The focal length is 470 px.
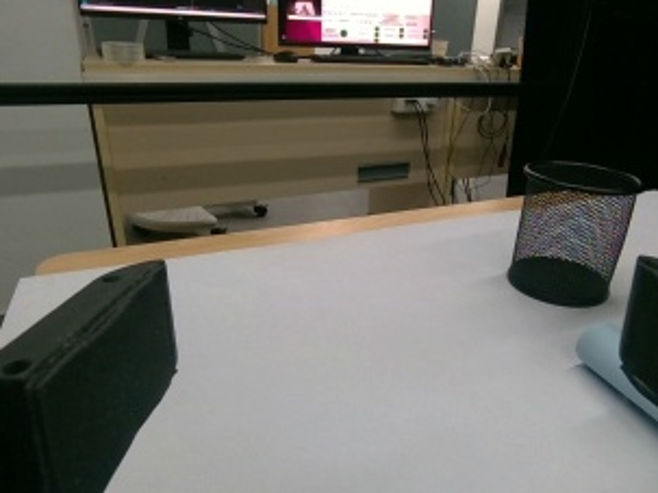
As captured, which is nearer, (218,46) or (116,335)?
(116,335)

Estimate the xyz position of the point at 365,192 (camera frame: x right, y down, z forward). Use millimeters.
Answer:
(202, -293, 2549)

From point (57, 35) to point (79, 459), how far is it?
4.567 feet

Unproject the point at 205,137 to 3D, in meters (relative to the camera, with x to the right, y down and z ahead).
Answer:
(-0.369, -0.325, 1.427)

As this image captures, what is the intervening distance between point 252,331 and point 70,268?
0.241 m

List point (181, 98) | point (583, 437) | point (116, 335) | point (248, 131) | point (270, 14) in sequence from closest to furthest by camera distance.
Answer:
point (116, 335), point (583, 437), point (181, 98), point (248, 131), point (270, 14)

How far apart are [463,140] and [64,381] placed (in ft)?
6.035

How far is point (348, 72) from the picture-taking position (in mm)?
1505

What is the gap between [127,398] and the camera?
0.249ft

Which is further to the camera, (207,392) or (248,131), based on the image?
(248,131)

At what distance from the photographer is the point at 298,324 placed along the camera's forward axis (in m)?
0.339

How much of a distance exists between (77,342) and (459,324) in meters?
0.309

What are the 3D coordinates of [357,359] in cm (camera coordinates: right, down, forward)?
(1.8, 7.3, 30.2)

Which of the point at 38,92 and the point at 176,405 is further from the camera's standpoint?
the point at 38,92

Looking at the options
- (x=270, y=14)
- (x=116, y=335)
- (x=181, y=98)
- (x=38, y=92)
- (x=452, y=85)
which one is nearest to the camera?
(x=116, y=335)

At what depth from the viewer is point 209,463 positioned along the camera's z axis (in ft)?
0.740

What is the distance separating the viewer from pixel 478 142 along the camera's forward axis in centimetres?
180.1

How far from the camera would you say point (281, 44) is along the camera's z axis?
1.733 meters

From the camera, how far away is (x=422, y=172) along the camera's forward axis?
176.3cm

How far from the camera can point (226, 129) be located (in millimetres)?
1439

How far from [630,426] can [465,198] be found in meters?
1.722

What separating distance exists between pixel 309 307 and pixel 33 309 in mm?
202

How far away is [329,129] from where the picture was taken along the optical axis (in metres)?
1.561
